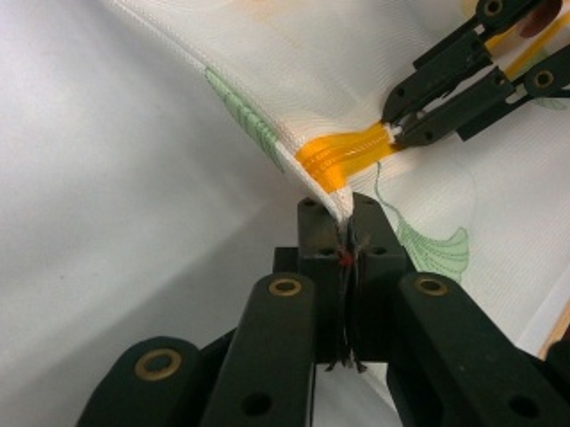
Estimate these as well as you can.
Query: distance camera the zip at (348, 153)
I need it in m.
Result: Approx. 0.14m
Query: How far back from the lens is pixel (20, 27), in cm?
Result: Approx. 13cm
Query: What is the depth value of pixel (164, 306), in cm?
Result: Approx. 12cm
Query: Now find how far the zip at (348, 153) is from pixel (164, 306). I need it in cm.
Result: Approx. 8cm
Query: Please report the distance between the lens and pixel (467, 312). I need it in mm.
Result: Approx. 62mm
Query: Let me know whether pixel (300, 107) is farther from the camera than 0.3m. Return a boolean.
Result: False
